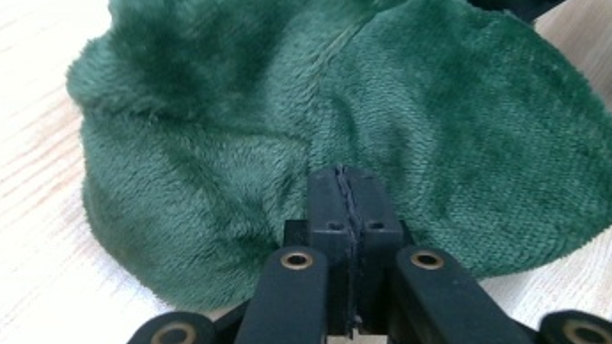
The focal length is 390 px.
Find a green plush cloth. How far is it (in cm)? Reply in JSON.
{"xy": [266, 73], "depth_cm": 12.2}
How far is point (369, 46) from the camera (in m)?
0.12
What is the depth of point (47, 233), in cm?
13.1
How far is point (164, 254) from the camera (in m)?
0.11
